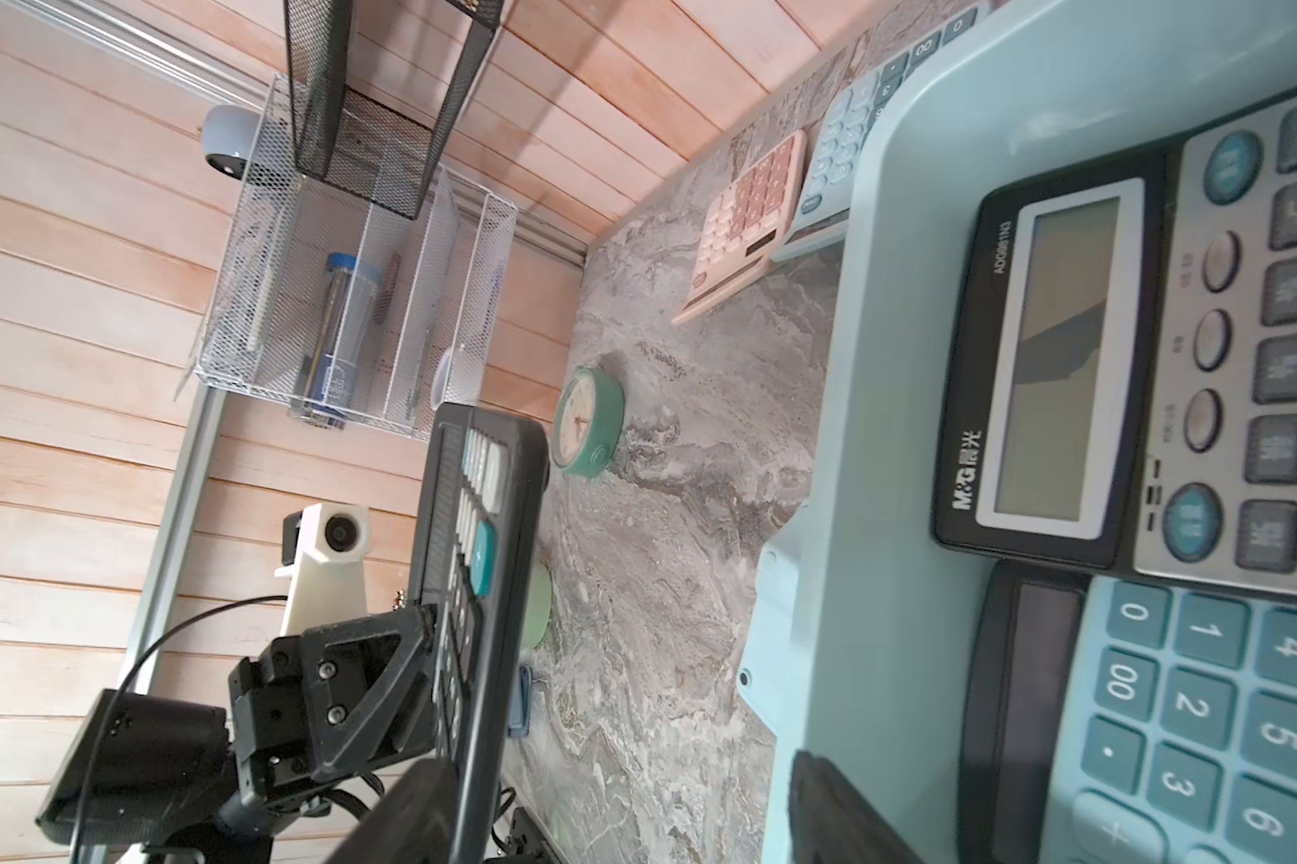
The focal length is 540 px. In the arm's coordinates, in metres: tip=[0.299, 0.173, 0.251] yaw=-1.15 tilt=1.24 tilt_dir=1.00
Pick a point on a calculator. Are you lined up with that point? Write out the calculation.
Calculator: pixel (1239, 814)
Spot straight below the gripper: (1070, 776)
Gap right in the picture ≈ 0.037 m
Gap up in the picture ≈ -0.007 m
Picture right, in the arm's axes = (cos(yaw), sin(yaw)) = (cos(-1.15), sin(-1.15)) = (0.408, -0.913)
Picture up, in the arm's axes = (-sin(yaw), cos(yaw)) = (0.913, 0.408)
Move = gap right × picture right + gap up × picture up = 0.037 × (0.408, -0.913) + (-0.007) × (0.913, 0.408) = (0.009, -0.037) m
Goal = tip + move = (0.299, 0.173) + (0.009, -0.037) = (0.308, 0.136) m
Length of the move = √(0.009² + (-0.037)²) = 0.038 m
Lined up (within 0.02 m)? 0.038 ≥ 0.02, so no
